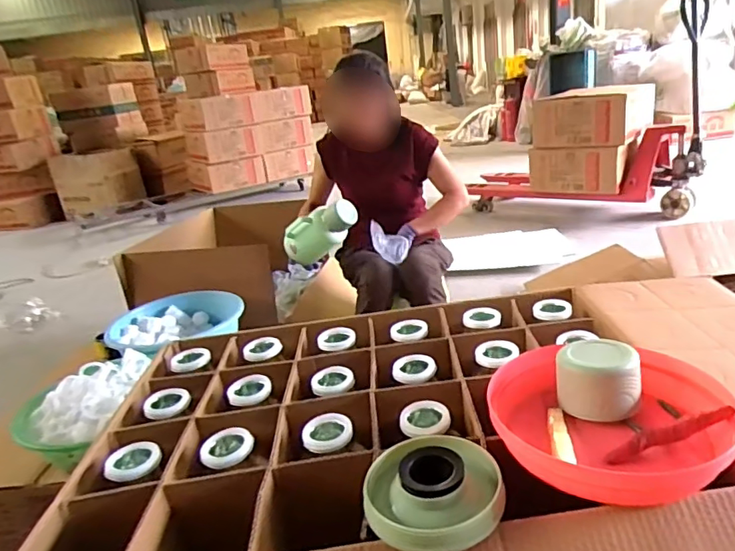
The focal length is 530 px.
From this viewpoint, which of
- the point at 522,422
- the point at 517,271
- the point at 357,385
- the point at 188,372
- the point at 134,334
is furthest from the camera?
the point at 517,271

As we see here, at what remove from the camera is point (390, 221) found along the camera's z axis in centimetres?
160.4

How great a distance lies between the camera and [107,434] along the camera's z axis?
24.67 inches

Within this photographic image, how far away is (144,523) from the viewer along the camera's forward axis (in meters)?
0.51

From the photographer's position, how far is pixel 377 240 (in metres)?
1.52

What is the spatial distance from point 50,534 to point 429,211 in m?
1.30

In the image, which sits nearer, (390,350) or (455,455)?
(455,455)

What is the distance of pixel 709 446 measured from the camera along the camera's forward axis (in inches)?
19.40

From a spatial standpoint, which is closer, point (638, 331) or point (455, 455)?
point (455, 455)

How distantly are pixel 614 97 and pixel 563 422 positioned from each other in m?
2.38

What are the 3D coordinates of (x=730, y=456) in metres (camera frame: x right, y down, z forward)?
(0.315, 0.158, 0.451)

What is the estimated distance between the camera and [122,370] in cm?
110.1

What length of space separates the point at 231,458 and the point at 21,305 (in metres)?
1.57

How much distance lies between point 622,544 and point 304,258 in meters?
1.14

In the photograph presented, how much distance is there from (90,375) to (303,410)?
603 mm

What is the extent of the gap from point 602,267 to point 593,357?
153.8 cm

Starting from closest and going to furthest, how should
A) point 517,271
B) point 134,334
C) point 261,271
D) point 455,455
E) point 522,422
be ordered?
point 455,455
point 522,422
point 134,334
point 261,271
point 517,271

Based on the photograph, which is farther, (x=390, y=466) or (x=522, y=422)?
(x=522, y=422)

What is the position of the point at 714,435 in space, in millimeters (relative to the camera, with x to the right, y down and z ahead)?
(333, 154, 500)

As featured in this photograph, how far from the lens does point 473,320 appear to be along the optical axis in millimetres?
794

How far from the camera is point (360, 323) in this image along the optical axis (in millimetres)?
817

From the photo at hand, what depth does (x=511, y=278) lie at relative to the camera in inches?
87.70

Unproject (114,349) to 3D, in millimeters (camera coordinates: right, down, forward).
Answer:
(-570, 166, 1233)
